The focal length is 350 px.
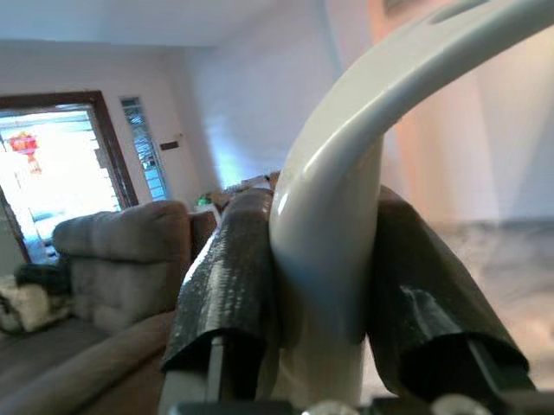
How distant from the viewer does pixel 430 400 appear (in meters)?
0.077

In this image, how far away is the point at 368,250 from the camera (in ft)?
0.210

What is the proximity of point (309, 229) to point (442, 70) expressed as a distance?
4.6cm

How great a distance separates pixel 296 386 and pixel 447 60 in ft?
0.259

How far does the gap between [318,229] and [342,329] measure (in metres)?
0.024

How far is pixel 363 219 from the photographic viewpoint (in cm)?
6.1

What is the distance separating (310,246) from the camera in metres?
0.061

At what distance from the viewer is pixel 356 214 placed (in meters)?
0.060

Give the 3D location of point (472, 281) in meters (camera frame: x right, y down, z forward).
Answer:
(0.036, 0.015, 0.065)

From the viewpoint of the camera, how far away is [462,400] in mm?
71

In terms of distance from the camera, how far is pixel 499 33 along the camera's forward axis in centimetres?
7.0

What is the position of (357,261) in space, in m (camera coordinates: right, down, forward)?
(0.014, 0.011, 0.064)

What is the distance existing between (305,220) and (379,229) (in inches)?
0.68

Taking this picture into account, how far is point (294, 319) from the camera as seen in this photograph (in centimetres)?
6.9

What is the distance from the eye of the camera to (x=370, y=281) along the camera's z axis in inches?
2.64

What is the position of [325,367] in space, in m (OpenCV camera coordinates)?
(0.011, 0.036, 0.076)
